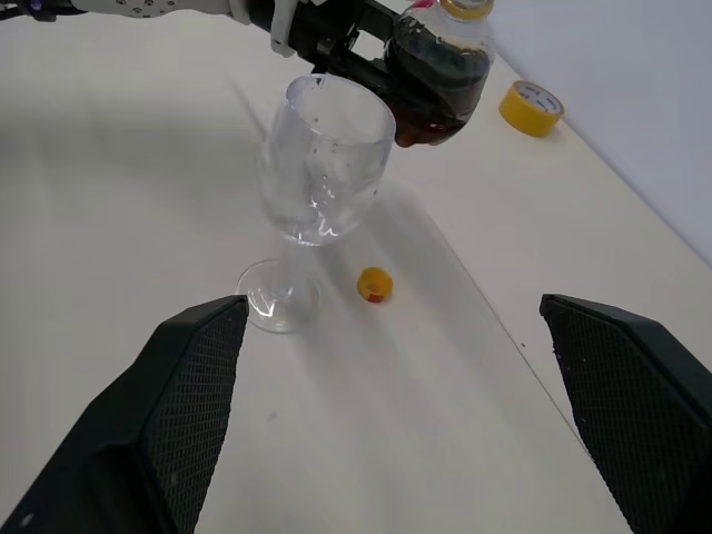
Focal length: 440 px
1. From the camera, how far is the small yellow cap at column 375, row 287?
37.0 cm
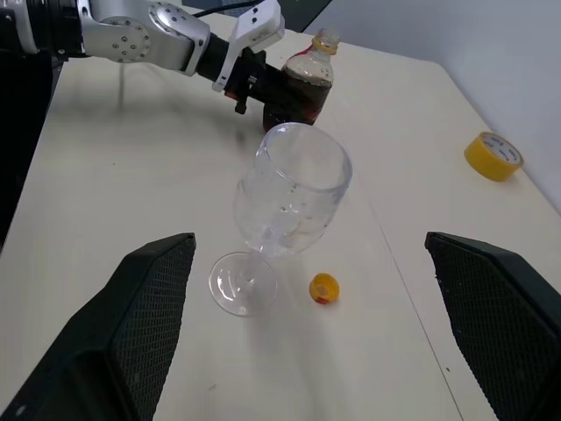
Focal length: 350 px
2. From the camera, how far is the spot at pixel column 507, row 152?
61.5 cm
